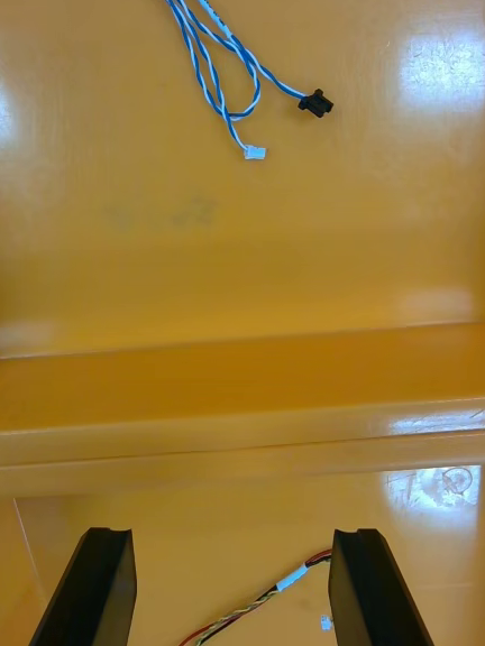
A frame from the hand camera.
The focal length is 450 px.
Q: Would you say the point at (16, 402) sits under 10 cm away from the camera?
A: no
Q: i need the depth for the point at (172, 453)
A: 16.9 cm
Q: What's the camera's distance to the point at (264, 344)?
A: 21.9 cm
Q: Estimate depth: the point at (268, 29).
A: 17.9 cm
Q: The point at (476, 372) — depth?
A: 18.0 cm
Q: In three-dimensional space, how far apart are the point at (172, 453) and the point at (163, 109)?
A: 14.3 cm
